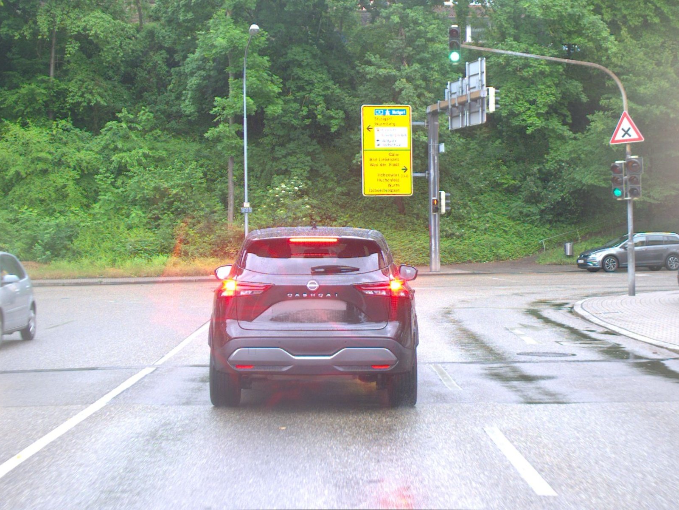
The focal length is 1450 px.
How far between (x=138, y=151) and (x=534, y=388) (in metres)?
50.5

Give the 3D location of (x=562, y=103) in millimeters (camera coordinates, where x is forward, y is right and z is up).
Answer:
(64352, 9864, 6661)

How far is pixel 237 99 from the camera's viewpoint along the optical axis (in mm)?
59357

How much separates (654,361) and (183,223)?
43561mm

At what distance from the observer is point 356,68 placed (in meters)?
65.5

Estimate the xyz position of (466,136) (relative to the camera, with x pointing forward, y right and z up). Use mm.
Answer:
(61312, 5358, 4963)

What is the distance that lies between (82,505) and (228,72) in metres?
55.0

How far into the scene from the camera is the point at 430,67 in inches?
2371

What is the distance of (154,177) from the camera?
60979 millimetres

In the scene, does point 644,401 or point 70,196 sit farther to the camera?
point 70,196

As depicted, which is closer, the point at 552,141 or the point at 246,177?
the point at 246,177

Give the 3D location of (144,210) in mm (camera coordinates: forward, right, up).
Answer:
(61968, -8301, 1875)

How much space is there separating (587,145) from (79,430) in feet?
173

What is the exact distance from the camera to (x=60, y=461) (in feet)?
31.8

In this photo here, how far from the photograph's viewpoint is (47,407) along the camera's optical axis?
1326cm

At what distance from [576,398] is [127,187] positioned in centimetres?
4947

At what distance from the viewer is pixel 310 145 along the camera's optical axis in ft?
205

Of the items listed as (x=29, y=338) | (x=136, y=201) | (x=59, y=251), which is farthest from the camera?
(x=136, y=201)

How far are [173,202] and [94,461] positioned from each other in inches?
2015

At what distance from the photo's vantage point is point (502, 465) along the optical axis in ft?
31.5

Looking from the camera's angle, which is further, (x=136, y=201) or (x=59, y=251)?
(x=136, y=201)

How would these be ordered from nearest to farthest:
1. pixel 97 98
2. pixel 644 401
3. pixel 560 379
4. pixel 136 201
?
pixel 644 401 → pixel 560 379 → pixel 136 201 → pixel 97 98

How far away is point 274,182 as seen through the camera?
208ft
